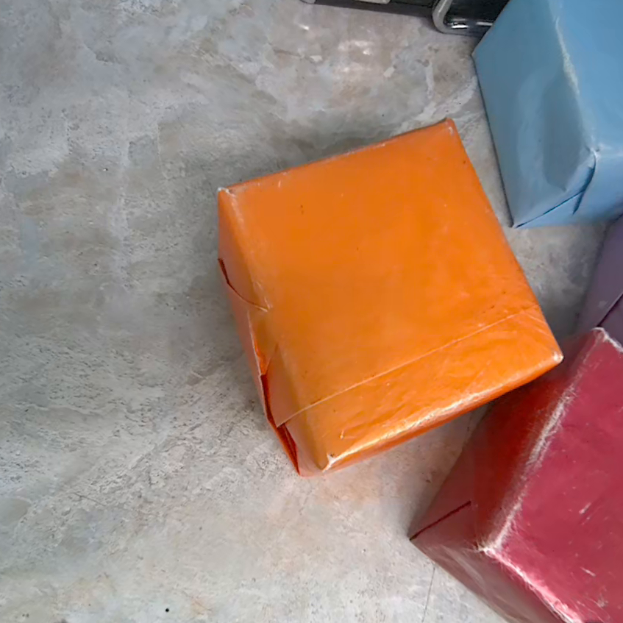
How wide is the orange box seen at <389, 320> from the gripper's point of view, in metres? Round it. 0.14 m
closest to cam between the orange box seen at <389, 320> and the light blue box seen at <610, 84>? The orange box
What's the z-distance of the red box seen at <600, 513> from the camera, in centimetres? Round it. 24 cm
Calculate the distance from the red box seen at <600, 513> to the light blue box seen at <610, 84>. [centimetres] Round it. 23 cm
